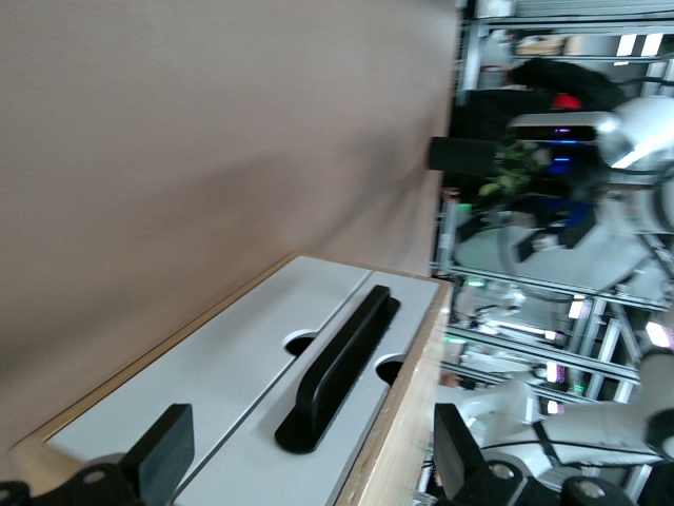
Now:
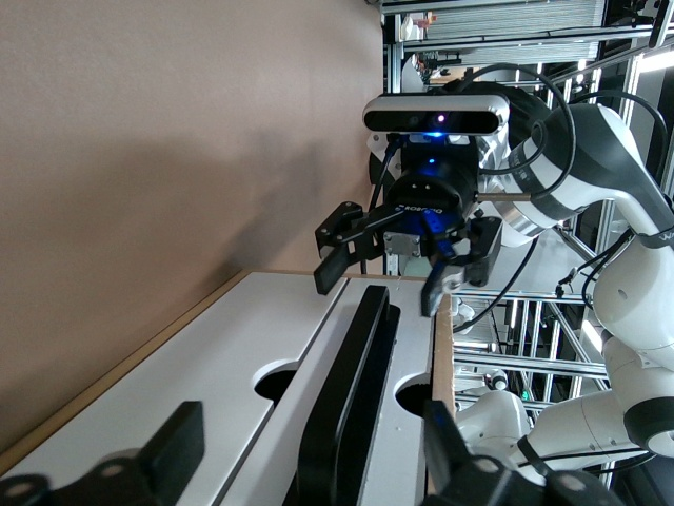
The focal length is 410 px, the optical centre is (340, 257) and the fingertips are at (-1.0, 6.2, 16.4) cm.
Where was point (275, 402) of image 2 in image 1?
[296, 357]
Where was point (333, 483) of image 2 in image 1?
[314, 410]
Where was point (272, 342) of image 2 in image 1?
[302, 315]
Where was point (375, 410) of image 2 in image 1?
[357, 373]
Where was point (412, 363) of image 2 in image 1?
[395, 345]
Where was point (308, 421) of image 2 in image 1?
[306, 373]
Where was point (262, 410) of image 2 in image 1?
[286, 361]
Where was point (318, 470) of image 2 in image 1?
[307, 402]
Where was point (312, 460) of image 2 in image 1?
[304, 396]
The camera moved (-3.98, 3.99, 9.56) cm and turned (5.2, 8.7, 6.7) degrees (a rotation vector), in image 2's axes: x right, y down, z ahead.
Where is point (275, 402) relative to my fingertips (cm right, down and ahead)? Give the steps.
Match in image 1: (296, 357)
Lens distortion: small
Corrected for the turn = (296, 357) rotated by (-5.2, -8.7, -6.7) degrees = (244, 409)
Disparity in x = 244 - 275 = -31 px
Pixels from centre = 244 - 340 = -96 px
Depth = (focal length * move right - pixels from centre * move ahead) / disparity = (410 * (-3.98) - (-96) * 9.56) / (-31) = (-1631.8 - (-917.76)) / (-31) = -714.04 / (-31) = 23.0 cm
Right of the camera = (x - centre x) * depth / focal length = (275 - 340) * 23.0 / 410 = -3.6 cm
Down from the camera = (y - centre y) * depth / focal length = (402 - 257) * 23.0 / 410 = 8.1 cm
From the fingertips = (right, down, depth) - fingertips = (-3.6, 8.1, 23.0) - (-1.0, 6.2, 16.4) = (-2.6, 1.9, 6.6) cm
Between the fingers? no
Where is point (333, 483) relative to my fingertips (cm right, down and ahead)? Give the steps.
Match in image 1: (314, 410)
Lens distortion: small
Corrected for the turn = (314, 410) rotated by (-5.2, -8.7, -6.7) degrees = (270, 463)
Disparity in x = 270 - 333 = -63 px
Pixels from centre = 270 - 340 = -70 px
Depth = (focal length * move right - pixels from centre * move ahead) / disparity = (410 * (-3.98) - (-70) * 9.56) / (-63) = (-1631.8 - (-669.2)) / (-63) = -962.6 / (-63) = 15.3 cm
Right of the camera = (x - centre x) * depth / focal length = (333 - 340) * 15.3 / 410 = -0.3 cm
Down from the camera = (y - centre y) * depth / focal length = (483 - 257) * 15.3 / 410 = 8.4 cm
From the fingertips = (right, down, depth) - fingertips = (-0.3, 8.4, 15.3) - (-1.0, 6.2, 16.4) = (0.7, 2.2, -1.1) cm
Between the fingers? no
